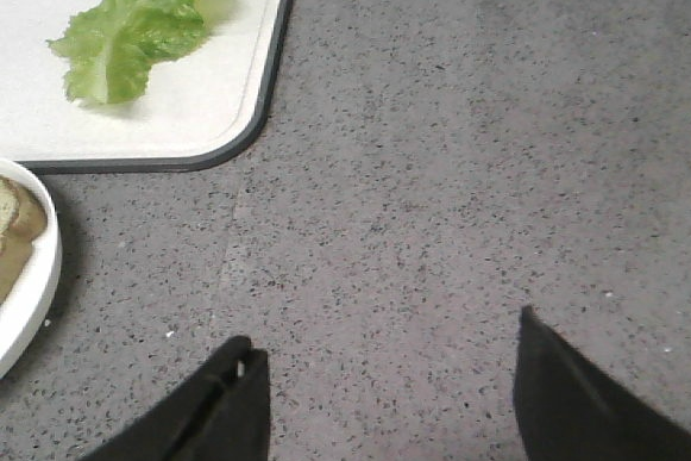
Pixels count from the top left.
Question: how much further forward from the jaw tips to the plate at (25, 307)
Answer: 0.171 meters

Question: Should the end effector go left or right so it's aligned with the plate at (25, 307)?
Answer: Left

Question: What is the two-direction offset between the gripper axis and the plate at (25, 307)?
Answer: 0.187 meters left; 0.083 meters down

